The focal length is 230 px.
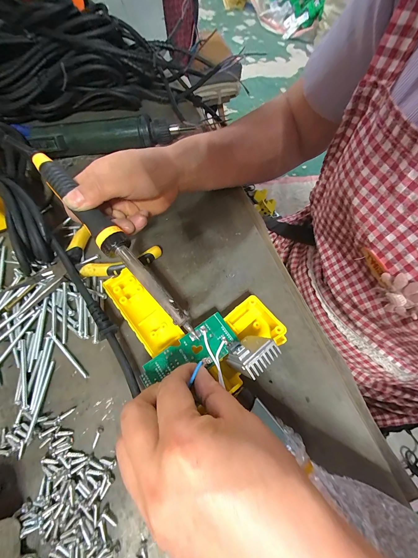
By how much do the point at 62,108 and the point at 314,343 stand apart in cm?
51.2

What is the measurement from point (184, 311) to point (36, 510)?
18.0 cm

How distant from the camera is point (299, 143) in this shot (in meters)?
0.301

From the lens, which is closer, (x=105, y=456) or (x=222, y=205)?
(x=105, y=456)

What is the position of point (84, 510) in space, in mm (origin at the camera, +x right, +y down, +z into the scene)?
(-91, 169, 165)

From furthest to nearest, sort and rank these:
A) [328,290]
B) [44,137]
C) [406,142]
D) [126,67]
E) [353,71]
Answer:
[126,67] → [44,137] → [328,290] → [353,71] → [406,142]

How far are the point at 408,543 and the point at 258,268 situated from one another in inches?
8.72

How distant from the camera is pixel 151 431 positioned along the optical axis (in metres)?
0.120

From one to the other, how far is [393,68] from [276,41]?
2744 mm

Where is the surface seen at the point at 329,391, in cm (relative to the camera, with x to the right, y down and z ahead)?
(10.5, 9.8, 19.7)

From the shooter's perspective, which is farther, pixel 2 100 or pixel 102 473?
pixel 2 100

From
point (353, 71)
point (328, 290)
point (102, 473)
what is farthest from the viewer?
point (328, 290)

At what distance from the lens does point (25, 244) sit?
22.8 centimetres

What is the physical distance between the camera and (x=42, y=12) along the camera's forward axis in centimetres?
29.4

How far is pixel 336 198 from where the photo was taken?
0.702 ft

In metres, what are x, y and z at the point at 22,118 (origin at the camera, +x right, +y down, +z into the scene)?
(-0.311, -0.267, 0.377)

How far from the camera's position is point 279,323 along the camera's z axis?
203 millimetres

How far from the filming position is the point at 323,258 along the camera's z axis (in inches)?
10.34

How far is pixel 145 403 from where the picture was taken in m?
0.136

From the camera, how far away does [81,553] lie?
15.6 cm

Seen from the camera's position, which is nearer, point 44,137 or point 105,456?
point 105,456

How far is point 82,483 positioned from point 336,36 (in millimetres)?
436

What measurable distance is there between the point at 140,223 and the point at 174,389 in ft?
0.516
